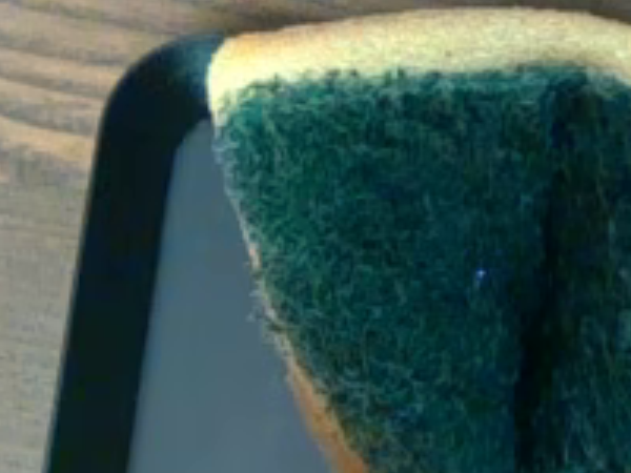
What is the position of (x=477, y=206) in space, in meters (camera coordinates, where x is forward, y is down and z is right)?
(0.078, -0.002, 0.013)

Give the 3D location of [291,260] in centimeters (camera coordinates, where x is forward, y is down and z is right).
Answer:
(8.0, 0.2, -0.1)

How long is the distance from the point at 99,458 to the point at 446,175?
0.205m

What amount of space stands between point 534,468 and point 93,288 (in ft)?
0.622

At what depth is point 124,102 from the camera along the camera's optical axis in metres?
0.257

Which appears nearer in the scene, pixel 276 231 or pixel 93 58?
pixel 276 231

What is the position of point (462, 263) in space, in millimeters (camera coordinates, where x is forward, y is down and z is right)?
(79, 2, 11)

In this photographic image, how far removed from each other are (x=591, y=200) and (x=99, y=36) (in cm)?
25.1

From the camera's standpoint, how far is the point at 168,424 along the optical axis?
0.919ft

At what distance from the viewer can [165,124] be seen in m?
0.279

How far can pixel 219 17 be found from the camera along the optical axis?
12.01 inches

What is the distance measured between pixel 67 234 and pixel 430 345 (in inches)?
9.06

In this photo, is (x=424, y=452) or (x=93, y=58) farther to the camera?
(x=93, y=58)

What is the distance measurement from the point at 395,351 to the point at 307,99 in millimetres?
20

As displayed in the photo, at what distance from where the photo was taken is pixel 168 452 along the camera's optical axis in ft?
0.915

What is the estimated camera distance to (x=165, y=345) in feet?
0.931

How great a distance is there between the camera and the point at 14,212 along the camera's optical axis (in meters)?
0.299

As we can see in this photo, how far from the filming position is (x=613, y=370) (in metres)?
0.076

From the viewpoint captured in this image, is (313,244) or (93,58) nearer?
(313,244)

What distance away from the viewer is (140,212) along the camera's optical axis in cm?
27.5
